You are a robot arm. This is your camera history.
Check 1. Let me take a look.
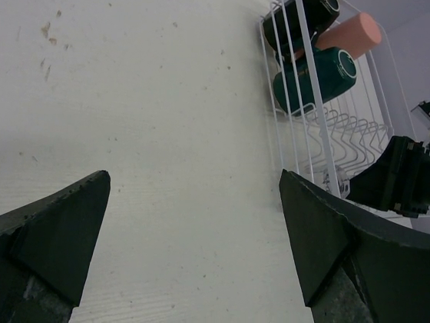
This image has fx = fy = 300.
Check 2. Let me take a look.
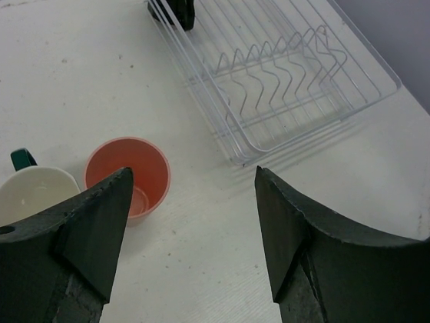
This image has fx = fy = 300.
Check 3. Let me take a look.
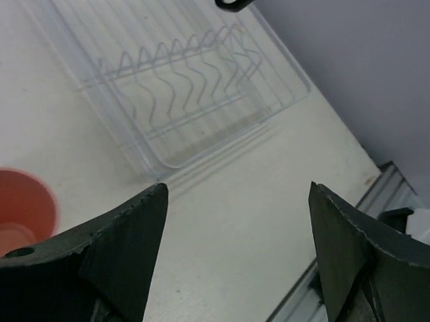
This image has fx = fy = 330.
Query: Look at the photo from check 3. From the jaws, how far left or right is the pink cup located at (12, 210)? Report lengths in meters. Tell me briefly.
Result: Something like 0.23 metres left.
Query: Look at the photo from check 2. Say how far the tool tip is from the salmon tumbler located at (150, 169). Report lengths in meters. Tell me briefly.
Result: approx 0.22 metres
